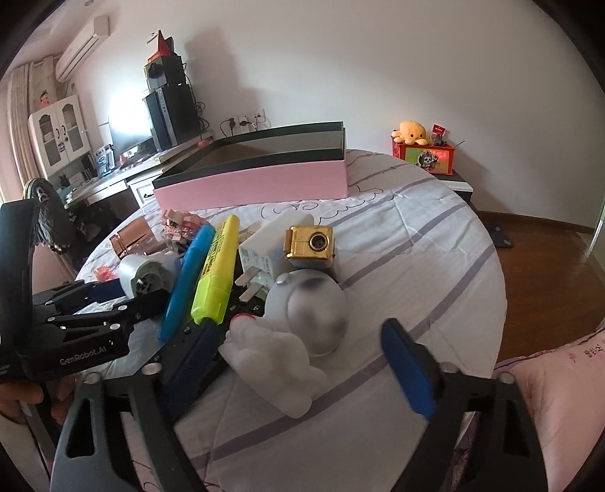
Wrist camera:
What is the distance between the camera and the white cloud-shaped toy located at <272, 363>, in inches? 3.2 in.
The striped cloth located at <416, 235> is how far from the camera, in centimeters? 18.3 cm.
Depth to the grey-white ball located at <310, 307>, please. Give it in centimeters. 10.1 cm.
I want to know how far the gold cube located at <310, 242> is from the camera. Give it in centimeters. 9.7 cm.
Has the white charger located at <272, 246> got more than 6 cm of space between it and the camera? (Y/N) Y.
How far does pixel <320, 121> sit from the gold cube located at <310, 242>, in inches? 52.0 in.
